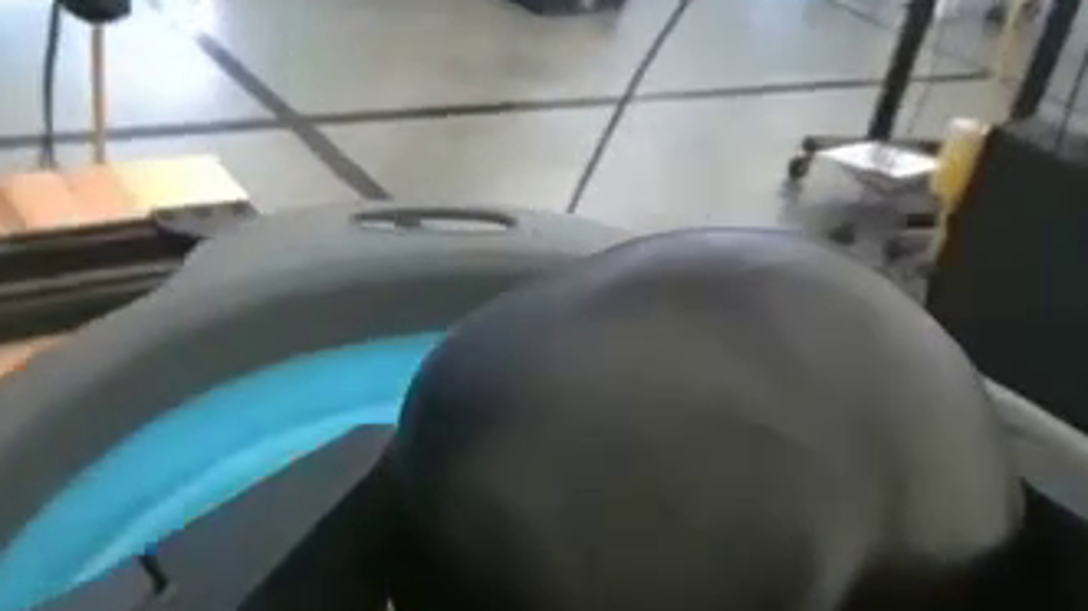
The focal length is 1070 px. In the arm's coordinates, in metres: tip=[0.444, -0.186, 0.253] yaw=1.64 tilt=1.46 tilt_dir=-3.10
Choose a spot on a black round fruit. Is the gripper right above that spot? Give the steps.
Black round fruit: at (698, 527)
Spot straight below the gripper: (699, 468)
Gap right in the image ≈ -0.006 m
Gap up in the image ≈ -0.027 m
Image right, in the arm's axes = (cos(yaw), sin(yaw)) = (cos(1.64), sin(1.64)) = (-0.069, 0.998)
Image up, in the arm's axes = (-sin(yaw), cos(yaw)) = (-0.998, -0.069)
Move = gap right × image right + gap up × image up = -0.006 × (-0.069, 0.998) + (-0.027) × (-0.998, -0.069) = (0.027, -0.004) m
New position = tip + move = (0.444, -0.186) + (0.027, -0.004) = (0.471, -0.190) m
Distance to move = √(0.027² + (-0.004)²) = 0.027 m
Lined up (within 0.02 m)? 0.027 ≥ 0.02, so no
